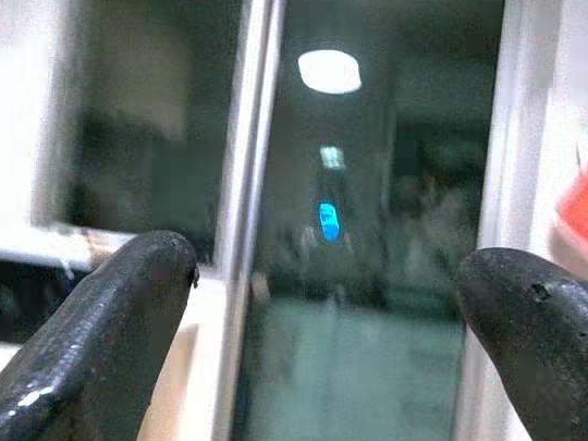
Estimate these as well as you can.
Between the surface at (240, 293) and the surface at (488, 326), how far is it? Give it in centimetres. 109.5cm
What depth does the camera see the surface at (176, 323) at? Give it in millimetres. 97mm
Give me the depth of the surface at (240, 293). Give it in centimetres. 115.5cm
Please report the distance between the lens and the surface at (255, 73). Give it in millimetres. 1209mm
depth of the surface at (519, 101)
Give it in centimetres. 108.9cm
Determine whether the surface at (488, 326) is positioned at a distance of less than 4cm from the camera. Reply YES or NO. NO
